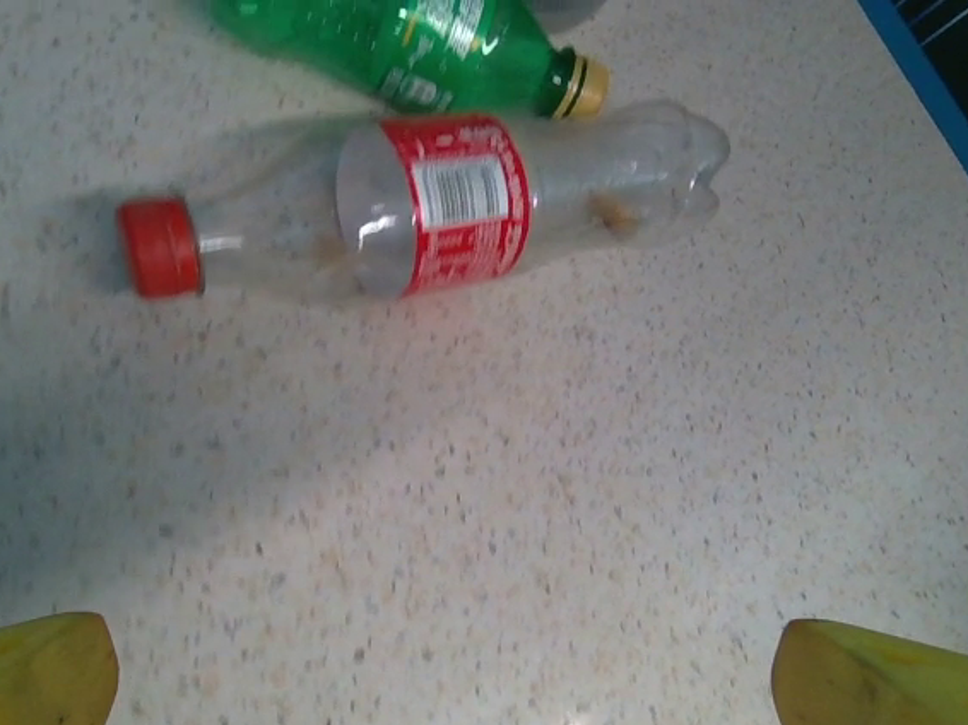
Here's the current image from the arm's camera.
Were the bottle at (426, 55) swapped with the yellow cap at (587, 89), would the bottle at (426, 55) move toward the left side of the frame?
no
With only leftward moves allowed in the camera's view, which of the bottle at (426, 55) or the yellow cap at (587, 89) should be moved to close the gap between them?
the yellow cap
